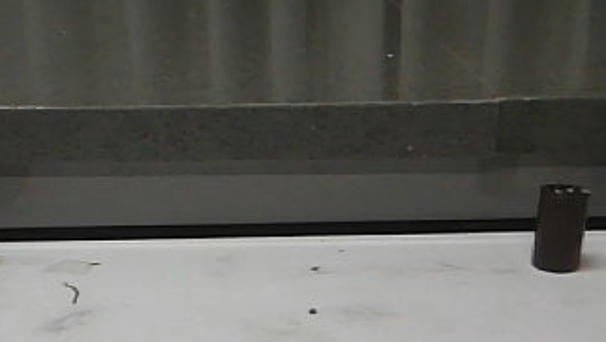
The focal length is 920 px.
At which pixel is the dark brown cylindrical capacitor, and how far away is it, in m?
(561, 211), 0.575 m
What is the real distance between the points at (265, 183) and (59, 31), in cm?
70.5
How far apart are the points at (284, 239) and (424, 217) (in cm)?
10.3
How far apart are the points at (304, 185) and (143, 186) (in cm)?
11.5
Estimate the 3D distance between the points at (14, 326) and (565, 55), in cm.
99.7
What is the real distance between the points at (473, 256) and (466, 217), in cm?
5.0
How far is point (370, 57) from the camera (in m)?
1.246
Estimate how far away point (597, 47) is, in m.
1.310
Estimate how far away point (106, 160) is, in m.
0.630
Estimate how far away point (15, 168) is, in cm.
63.4
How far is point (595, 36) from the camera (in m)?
1.283
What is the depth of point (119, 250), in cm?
64.3
